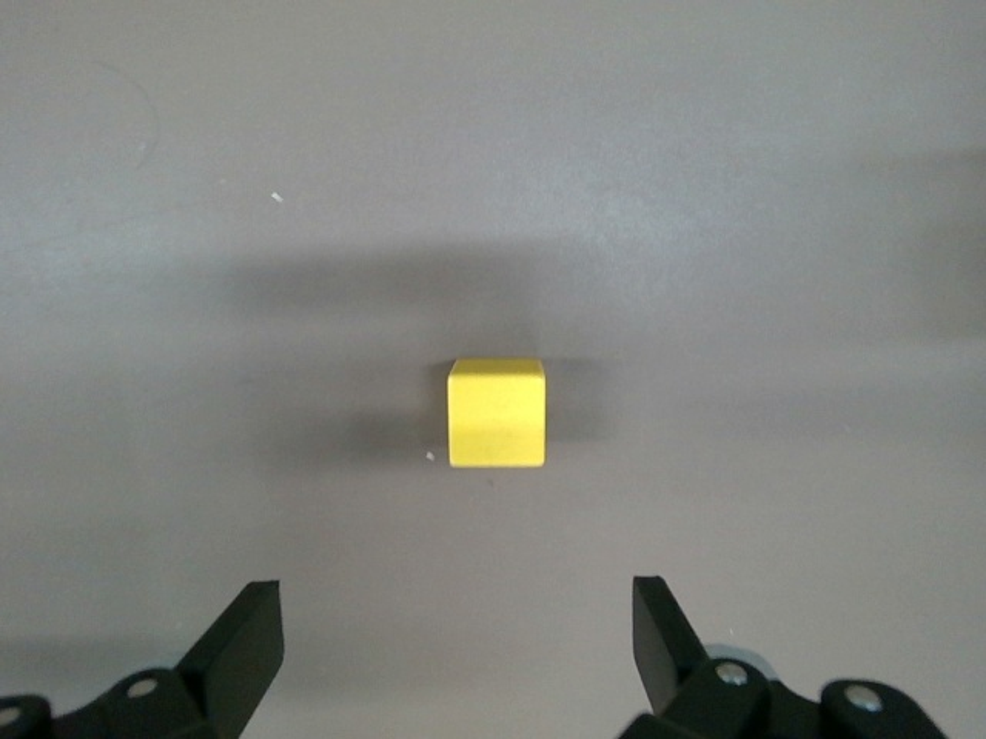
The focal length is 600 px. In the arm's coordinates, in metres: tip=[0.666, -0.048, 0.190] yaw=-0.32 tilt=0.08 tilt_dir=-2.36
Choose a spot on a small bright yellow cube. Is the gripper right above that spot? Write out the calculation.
Small bright yellow cube: pixel (498, 396)
Where the gripper would land: (483, 436)
Gap right in the picture ≈ 0.008 m
Gap up in the picture ≈ 0.021 m
Picture right, in the arm's axes = (cos(yaw), sin(yaw)) = (cos(-0.32), sin(-0.32)) = (0.949, -0.315)
Picture up, in the arm's axes = (-sin(yaw), cos(yaw)) = (0.315, 0.949)
Move = gap right × picture right + gap up × picture up = 0.008 × (0.949, -0.315) + 0.021 × (0.315, 0.949) = (0.014, 0.017) m
New position = tip + move = (0.666, -0.048) + (0.014, 0.017) = (0.680, -0.031) m
Length of the move = √(0.014² + 0.017²) = 0.022 m
Lined up (within 0.02 m)? 0.022 ≥ 0.02, so no
